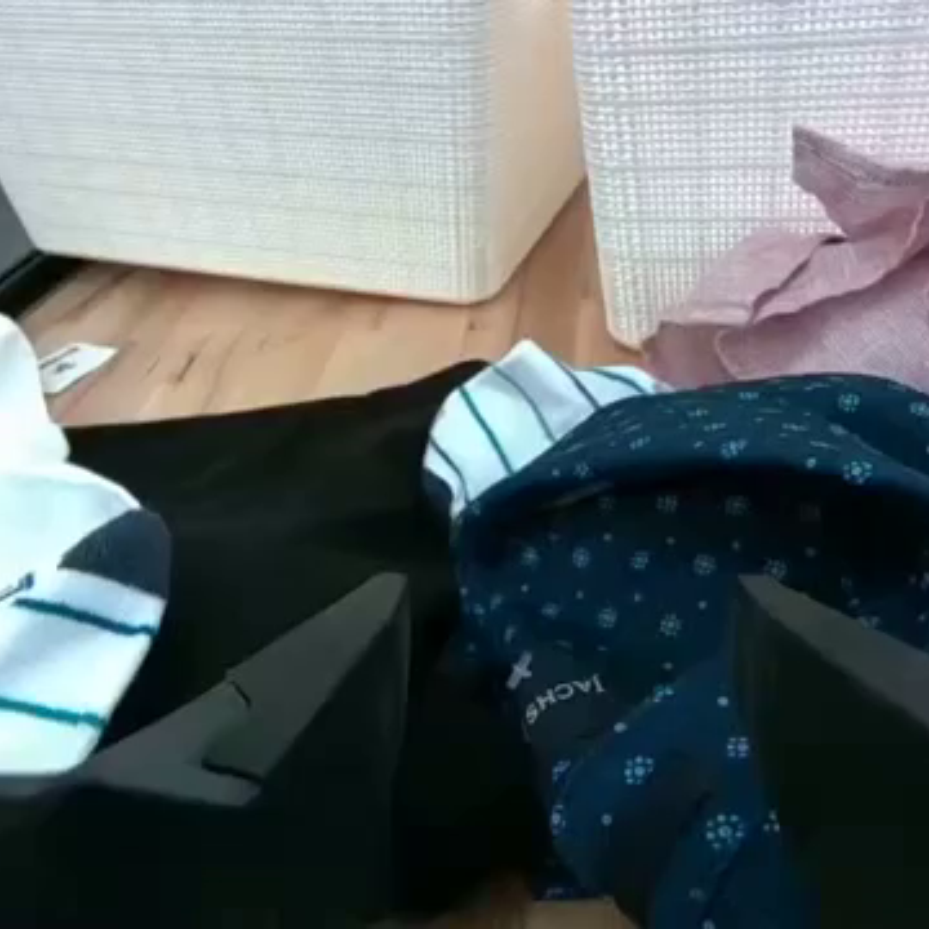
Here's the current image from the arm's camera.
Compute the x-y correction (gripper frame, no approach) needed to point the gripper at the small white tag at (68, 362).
25.5 cm to the left, 4.7 cm down
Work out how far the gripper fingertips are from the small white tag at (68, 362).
approximately 44.9 cm
